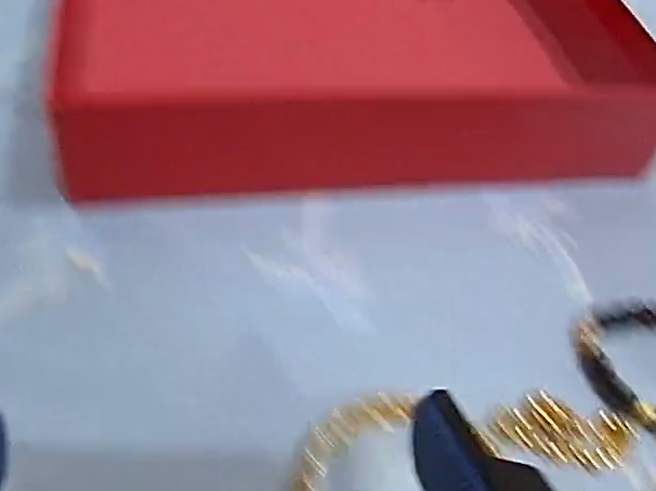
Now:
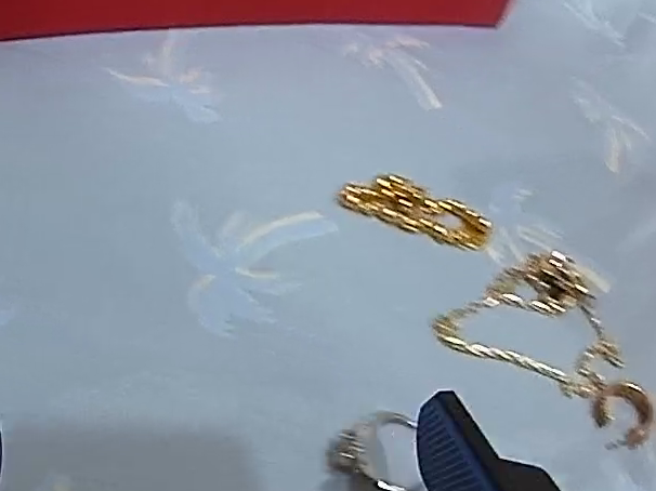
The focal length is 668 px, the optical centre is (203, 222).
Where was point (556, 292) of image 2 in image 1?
out of view
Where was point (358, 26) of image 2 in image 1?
[505, 188]
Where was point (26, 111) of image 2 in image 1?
[158, 306]
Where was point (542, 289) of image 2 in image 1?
out of view
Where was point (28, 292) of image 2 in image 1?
out of view
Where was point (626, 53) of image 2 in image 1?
out of view
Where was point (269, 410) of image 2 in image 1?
out of view
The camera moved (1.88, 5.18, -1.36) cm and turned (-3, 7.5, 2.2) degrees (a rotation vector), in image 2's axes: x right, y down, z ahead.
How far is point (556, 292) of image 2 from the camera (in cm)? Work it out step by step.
In image 1: out of view, so can't triangulate
Depth by eye ≈ 17.5 cm
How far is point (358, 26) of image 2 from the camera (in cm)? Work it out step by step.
In image 1: (505, 188)
Lens distortion: too large to triangulate
Depth by eye ≈ 26.3 cm
